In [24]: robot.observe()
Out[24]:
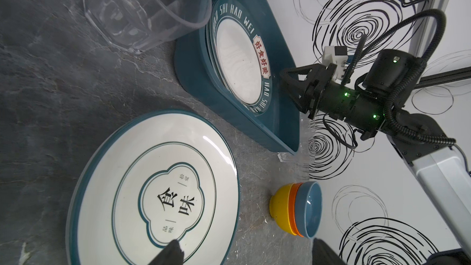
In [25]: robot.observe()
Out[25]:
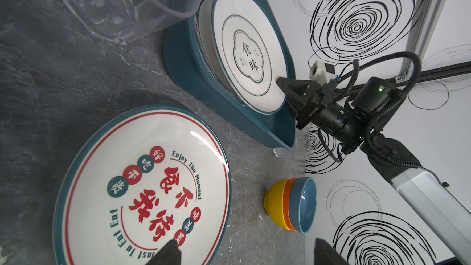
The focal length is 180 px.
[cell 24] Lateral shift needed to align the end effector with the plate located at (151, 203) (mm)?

Approximately 98 millimetres left.

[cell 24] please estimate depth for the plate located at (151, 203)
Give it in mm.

Its depth is about 185 millimetres.

